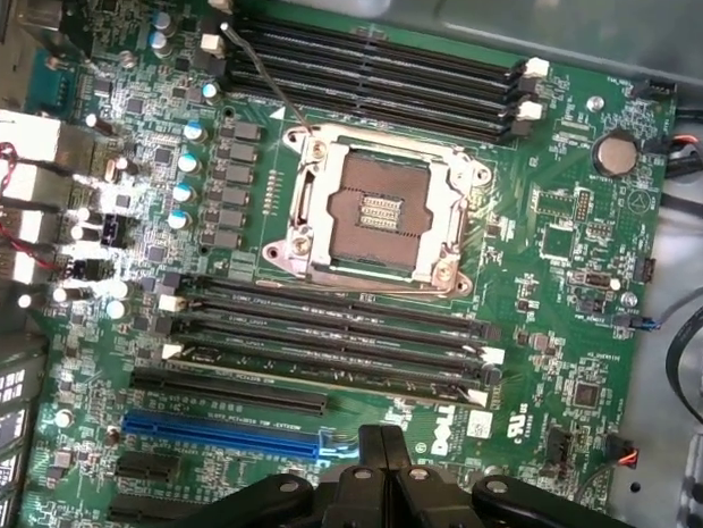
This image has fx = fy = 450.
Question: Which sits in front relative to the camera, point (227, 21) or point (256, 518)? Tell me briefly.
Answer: Going with point (256, 518).

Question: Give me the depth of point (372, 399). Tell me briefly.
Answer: Close to 22.0 cm.

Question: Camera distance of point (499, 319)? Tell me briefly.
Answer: Looks like 22.5 cm.

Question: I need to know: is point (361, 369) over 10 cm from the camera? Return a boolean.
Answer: true

